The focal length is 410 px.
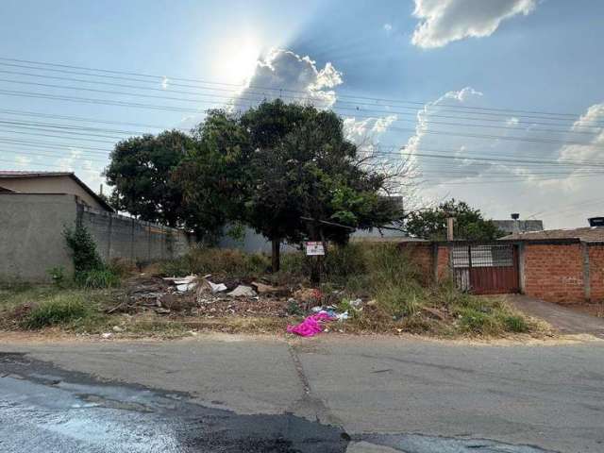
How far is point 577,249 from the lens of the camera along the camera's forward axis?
12.6 m

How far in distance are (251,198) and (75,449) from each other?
1135 cm

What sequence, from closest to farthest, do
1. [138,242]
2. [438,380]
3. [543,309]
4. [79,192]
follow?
[438,380] < [543,309] < [138,242] < [79,192]

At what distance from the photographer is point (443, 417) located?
161 inches

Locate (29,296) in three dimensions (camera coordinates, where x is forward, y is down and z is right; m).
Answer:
(10.26, 1.77, -6.85)

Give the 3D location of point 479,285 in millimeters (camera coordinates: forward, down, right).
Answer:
(12516, 1812, 5464)

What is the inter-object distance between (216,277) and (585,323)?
1033 cm

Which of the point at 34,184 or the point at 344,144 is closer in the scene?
the point at 344,144

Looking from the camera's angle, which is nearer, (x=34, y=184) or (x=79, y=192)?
(x=34, y=184)

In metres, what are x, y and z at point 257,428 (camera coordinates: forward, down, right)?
(3.73, 1.85, -0.41)

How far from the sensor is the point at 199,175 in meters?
15.7

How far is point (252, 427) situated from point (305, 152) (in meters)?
10.4

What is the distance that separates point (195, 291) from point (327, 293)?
11.9 feet

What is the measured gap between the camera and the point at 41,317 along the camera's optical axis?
25.9 feet

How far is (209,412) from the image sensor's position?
4078 millimetres

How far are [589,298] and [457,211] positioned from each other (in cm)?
2569

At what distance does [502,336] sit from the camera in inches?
318

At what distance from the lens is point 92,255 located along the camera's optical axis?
12953 mm

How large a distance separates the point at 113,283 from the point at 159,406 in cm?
922

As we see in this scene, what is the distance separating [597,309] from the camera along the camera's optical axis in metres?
11.8

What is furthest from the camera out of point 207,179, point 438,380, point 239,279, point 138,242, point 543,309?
point 138,242

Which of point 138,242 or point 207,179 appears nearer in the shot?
point 207,179

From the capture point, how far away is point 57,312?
8039mm
